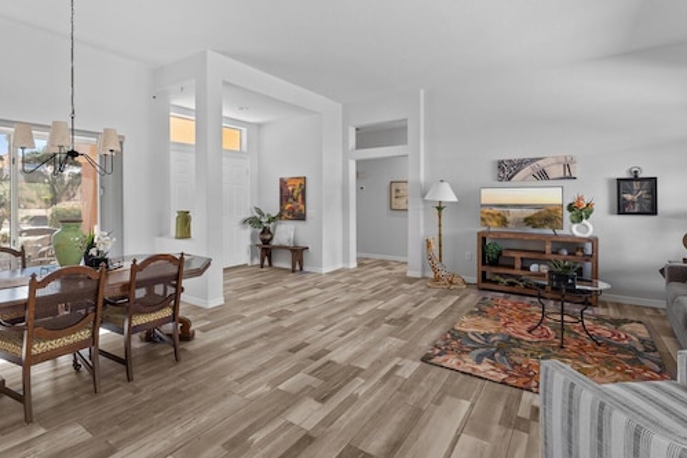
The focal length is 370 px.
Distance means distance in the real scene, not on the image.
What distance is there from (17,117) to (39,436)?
329 centimetres

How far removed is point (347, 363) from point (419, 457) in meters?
1.09

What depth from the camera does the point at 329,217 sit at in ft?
22.3

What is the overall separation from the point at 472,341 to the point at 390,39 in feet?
10.8

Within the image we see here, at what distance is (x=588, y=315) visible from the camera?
4.45 metres

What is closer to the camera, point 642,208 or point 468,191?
point 642,208

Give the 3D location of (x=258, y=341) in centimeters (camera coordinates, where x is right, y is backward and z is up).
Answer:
(-79, -339, -101)

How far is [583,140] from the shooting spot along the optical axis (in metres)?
5.14

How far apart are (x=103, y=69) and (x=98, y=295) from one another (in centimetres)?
333

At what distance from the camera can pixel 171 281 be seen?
2811mm

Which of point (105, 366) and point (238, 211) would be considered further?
point (238, 211)

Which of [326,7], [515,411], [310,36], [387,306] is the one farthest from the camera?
[387,306]

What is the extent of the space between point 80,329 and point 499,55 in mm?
5316

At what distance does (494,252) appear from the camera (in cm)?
548

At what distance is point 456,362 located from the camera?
3.11m

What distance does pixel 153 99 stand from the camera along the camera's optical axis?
188 inches

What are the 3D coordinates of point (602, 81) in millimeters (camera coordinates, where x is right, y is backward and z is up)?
(3291, -4988, 1917)

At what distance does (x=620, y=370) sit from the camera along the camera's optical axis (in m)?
3.03

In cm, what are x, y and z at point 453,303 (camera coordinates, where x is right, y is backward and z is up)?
(133, -485, -90)

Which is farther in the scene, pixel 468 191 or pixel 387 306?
pixel 468 191

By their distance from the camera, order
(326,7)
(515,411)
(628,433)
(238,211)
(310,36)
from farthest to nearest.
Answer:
(238,211)
(310,36)
(326,7)
(515,411)
(628,433)

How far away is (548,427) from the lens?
169cm

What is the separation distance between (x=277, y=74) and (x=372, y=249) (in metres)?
4.62
